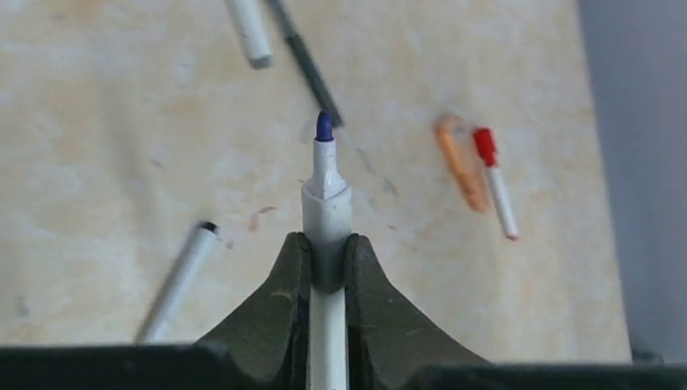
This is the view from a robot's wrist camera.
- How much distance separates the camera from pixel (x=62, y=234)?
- I'd estimate 25.5 cm.
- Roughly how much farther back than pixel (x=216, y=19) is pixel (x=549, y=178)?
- Estimated 24.7 cm.
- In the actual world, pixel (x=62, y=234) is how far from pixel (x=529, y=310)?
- Estimated: 41.5 cm.
